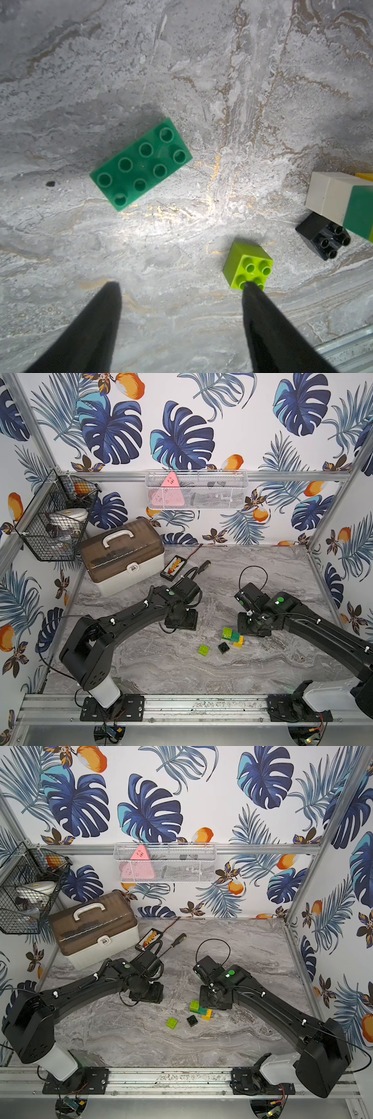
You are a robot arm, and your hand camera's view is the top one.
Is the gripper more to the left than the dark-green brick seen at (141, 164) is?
no

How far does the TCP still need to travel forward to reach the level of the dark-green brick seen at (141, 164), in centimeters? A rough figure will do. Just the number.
7

